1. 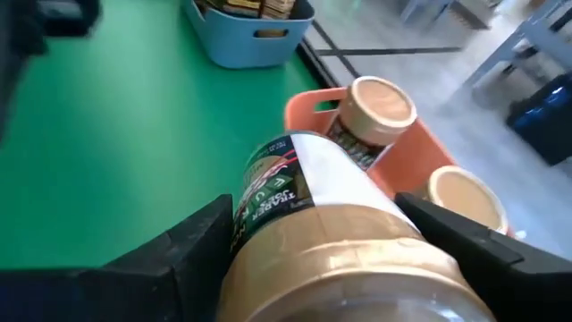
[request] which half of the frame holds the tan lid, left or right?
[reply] Right
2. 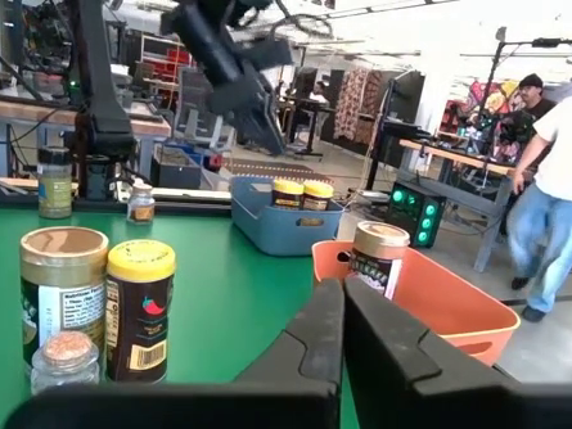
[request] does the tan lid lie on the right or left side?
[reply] Left
